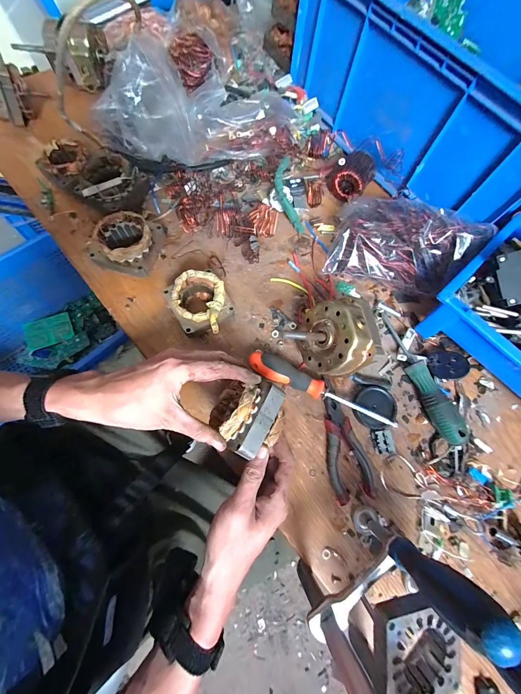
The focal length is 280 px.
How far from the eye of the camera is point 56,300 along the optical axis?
0.997 meters

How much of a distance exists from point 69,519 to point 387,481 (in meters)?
0.398

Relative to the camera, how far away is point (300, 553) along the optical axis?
32.9 centimetres

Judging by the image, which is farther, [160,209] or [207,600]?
[160,209]

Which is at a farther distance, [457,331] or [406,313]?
[406,313]

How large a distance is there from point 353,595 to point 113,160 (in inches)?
23.92

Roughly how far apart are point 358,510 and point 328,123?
641 mm

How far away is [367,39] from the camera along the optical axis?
1.329 ft

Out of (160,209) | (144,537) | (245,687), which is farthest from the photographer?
(245,687)

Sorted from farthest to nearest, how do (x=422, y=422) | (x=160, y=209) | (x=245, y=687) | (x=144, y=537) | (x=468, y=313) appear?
(x=245, y=687), (x=160, y=209), (x=144, y=537), (x=422, y=422), (x=468, y=313)

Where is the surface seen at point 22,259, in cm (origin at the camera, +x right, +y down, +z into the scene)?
(-71.9, -26.4, 85.2)

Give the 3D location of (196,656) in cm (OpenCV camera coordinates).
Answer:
(-5.7, 27.6, 25.1)

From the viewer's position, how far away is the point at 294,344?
40.4 cm

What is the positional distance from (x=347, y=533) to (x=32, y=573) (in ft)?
1.058

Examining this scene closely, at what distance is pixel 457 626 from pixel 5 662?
32.8cm

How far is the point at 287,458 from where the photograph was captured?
0.984ft

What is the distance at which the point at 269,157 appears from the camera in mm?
473

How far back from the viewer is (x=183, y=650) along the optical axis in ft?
0.833

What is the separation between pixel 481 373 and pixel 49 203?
27.99 inches

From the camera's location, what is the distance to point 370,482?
1.098 ft

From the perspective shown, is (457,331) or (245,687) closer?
(457,331)

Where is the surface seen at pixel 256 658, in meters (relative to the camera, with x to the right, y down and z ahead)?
(-0.011, 0.903, 0.818)

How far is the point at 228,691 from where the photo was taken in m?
0.793
